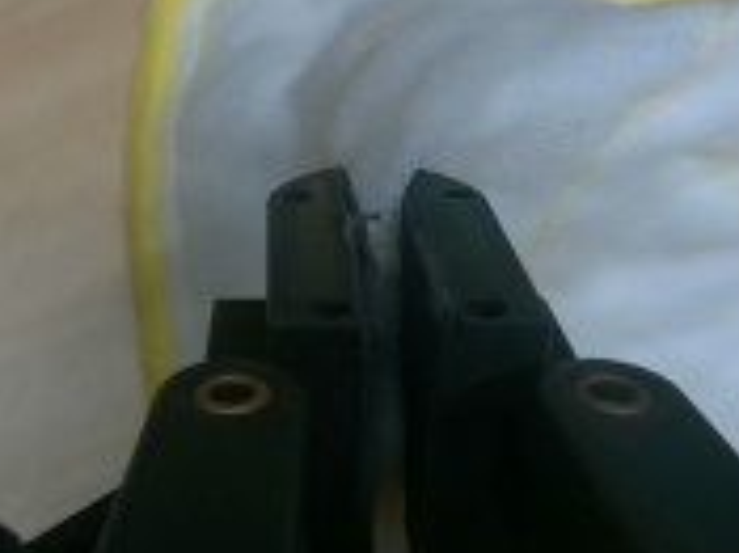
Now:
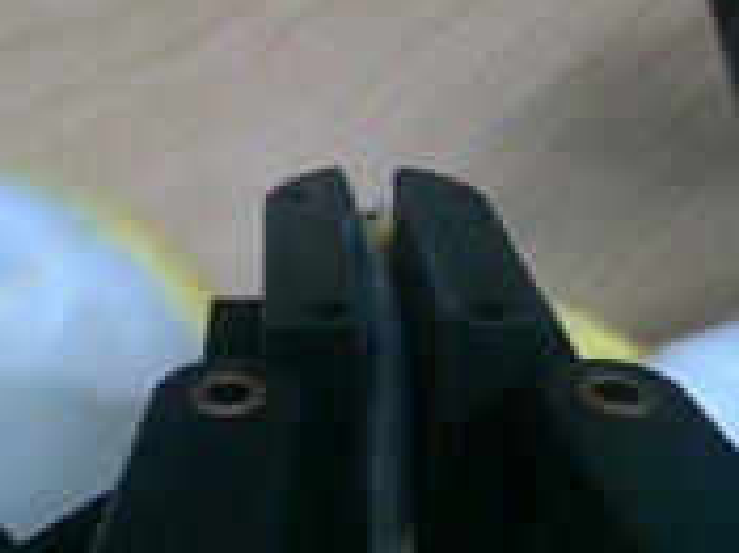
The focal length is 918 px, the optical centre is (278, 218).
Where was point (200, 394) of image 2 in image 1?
on the gripper
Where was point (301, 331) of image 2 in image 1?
on the gripper
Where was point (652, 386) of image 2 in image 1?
on the gripper
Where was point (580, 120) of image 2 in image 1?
out of view
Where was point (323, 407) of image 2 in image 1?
on the gripper
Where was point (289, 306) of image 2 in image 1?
on the gripper
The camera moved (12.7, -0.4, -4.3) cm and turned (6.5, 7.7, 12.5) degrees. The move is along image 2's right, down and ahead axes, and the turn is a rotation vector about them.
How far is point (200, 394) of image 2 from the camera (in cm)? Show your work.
Same point in image 1: it moves with the camera, so can't triangulate
Estimated depth: about 7.2 cm
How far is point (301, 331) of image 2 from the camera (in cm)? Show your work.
Same point in image 1: it moves with the camera, so can't triangulate
Estimated depth: about 7.7 cm
